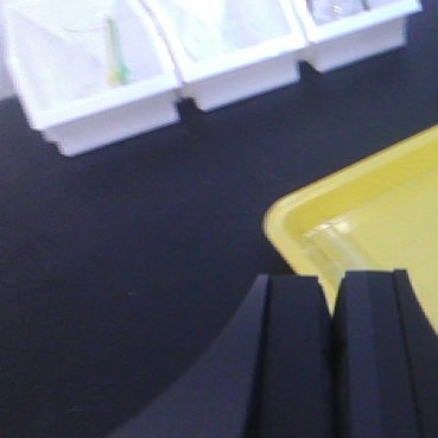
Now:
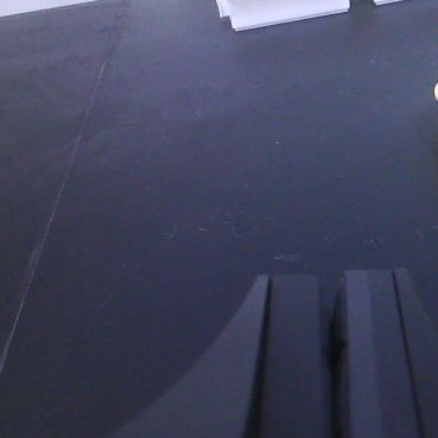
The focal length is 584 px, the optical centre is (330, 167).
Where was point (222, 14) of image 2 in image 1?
[49, 140]
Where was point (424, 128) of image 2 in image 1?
[262, 255]
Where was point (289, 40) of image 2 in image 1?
[124, 164]
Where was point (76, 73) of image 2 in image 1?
out of view
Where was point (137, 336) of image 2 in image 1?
out of view
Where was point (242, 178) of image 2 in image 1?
[103, 341]
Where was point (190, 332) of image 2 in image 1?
out of view
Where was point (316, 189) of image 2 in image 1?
[175, 341]
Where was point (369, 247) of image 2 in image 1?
hidden
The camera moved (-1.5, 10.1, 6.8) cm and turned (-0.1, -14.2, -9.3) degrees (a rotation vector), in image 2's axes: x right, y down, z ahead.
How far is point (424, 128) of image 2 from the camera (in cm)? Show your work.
Same point in image 1: (262, 255)
Lens distortion: small
Corrected for the turn = (262, 255) rotated by (0.1, 14.2, 9.3) degrees = (394, 254)
Parallax in y = 254 - 128 = 126 px
Pixels from centre = 254 - 167 = 87 px
Depth = (focal length * move down - pixels from centre * move ahead) / parallax = (584 * 10.1 - 87 * 6.8) / 126 = (5898.4 - 591.6) / 126 = 5306.8 / 126 = 42.1 cm
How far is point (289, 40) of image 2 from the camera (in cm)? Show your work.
Same point in image 1: (124, 164)
Lens distortion: small
Corrected for the turn = (124, 164) rotated by (0.1, 14.2, 9.3) degrees = (279, 143)
Parallax in y = 143 - 40 = 103 px
Pixels from centre = 143 - 167 = -24 px
Depth = (focal length * move down - pixels from centre * move ahead) / parallax = (584 * 10.1 - (-24) * 6.8) / 103 = (5898.4 - (-163.2)) / 103 = 6061.6 / 103 = 58.9 cm
